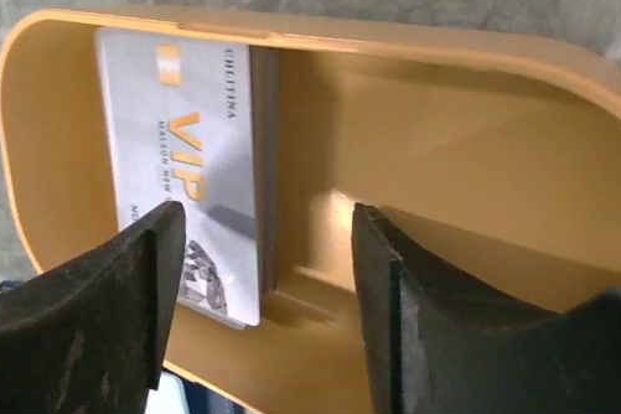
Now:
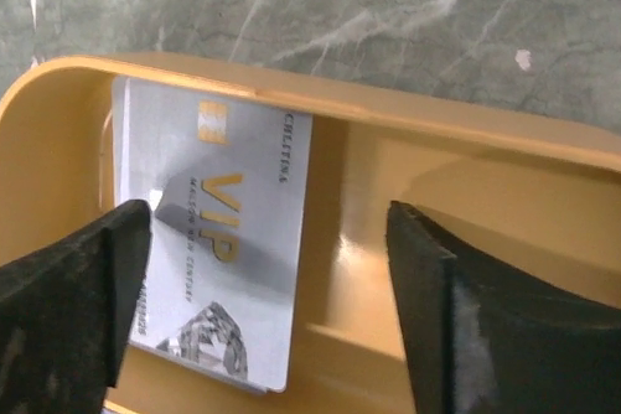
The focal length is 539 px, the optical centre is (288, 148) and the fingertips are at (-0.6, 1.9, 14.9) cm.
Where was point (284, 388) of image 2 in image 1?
[258, 323]
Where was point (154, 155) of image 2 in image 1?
[128, 101]
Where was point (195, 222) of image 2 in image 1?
[168, 163]
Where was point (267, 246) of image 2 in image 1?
[226, 182]
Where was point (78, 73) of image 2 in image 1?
[54, 27]
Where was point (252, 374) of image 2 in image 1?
[231, 310]
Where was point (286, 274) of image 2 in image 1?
[246, 211]
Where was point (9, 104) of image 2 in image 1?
[6, 61]
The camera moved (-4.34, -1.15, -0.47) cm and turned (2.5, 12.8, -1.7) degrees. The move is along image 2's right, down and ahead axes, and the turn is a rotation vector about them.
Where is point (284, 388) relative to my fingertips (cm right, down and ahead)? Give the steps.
Match in image 1: (258, 323)
Lens distortion: small
Corrected for the turn = (258, 323) rotated by (-2.5, -12.8, 1.7) degrees = (126, 354)
Parallax in x = 126 − 284 = -158 px
Pixels from centre = 126 − 288 = -162 px
Depth = (focal length × move right − pixels from centre × move ahead) / parallax = (539 × (-4.34) − (-162) × (-0.47)) / (-158) = (-2339.26 − 76.14) / (-158) = -2415.4 / (-158) = 15.3 cm
Right of the camera = (x − centre x) × depth / focal length = (284 − 288) × 15.3 / 539 = -0.1 cm
Down from the camera = (y − centre y) × depth / focal length = (388 − 148) × 15.3 / 539 = 6.8 cm
From the fingertips = (right, down, depth) − fingertips = (-0.1, 6.8, 15.3) − (-0.6, 1.9, 14.9) = (0.5, 4.9, 0.4) cm
Between the fingers? no
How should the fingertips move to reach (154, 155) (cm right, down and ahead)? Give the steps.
Match in image 1: (128, 101)
Lens distortion: small
Corrected for the turn = (128, 101) rotated by (-2.5, -12.8, 1.7) degrees = (-13, 114)
Parallax in x = -13 − 154 = -167 px
Pixels from centre = -13 − 288 = -301 px
Depth = (focal length × move right − pixels from centre × move ahead) / parallax = (539 × (-4.34) − (-301) × (-0.47)) / (-167) = (-2339.26 − 141.47) / (-167) = -2480.73 / (-167) = 14.9 cm
Right of the camera = (x − centre x) × depth / focal length = (154 − 288) × 14.9 / 539 = -3.7 cm
Down from the camera = (y − centre y) × depth / focal length = (155 − 148) × 14.9 / 539 = 0.2 cm
From the fingertips = (right, down, depth) − fingertips = (-3.7, 0.2, 14.9) − (-0.6, 1.9, 14.9) = (-3.1, -1.7, 0.0) cm
Between the fingers? maybe
